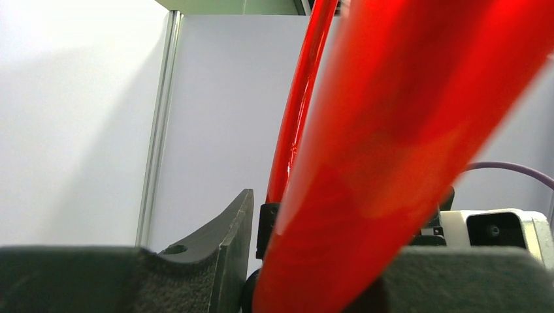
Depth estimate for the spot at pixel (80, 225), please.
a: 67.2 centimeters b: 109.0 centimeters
a: 67.2 centimeters
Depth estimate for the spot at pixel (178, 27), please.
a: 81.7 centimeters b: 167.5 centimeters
a: 81.7 centimeters
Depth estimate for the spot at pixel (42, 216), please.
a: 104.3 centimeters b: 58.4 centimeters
b: 58.4 centimeters
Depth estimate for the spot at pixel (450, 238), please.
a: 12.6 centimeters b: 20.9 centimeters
b: 20.9 centimeters
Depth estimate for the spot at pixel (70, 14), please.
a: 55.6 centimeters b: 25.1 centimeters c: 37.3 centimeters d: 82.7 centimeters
a: 55.6 centimeters
